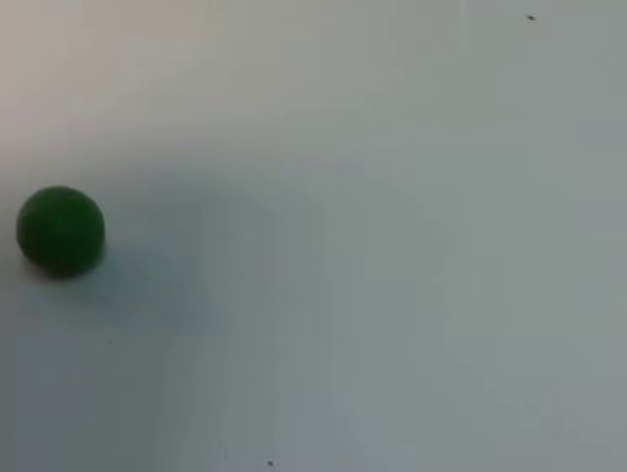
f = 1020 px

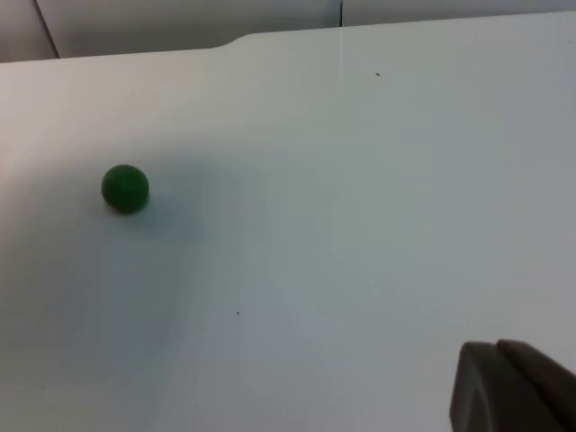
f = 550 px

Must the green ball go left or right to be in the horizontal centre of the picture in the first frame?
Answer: right
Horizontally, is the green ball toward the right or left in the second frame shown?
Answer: left
